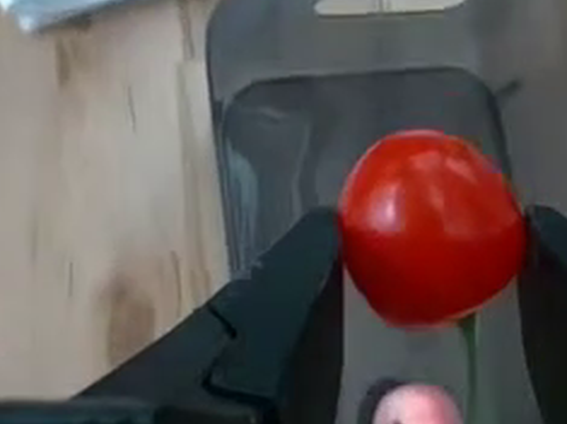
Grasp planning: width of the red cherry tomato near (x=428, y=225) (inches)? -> About 0.9 inches.
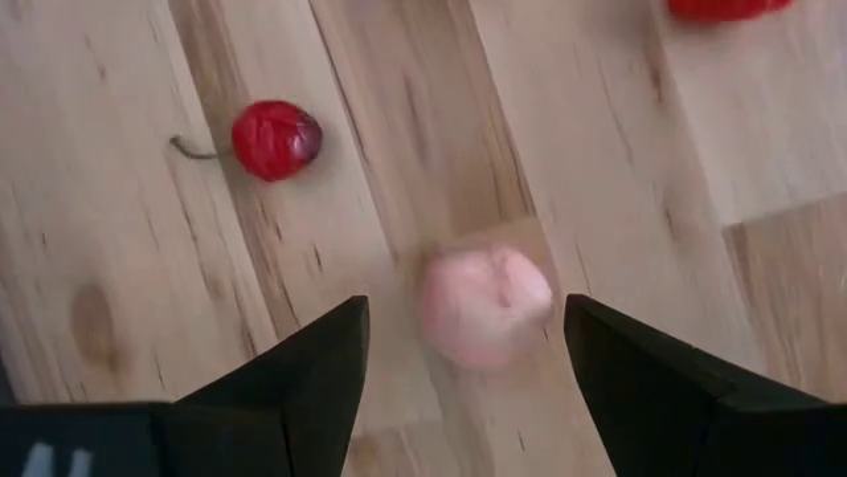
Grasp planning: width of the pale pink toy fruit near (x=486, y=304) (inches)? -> About 1.3 inches.
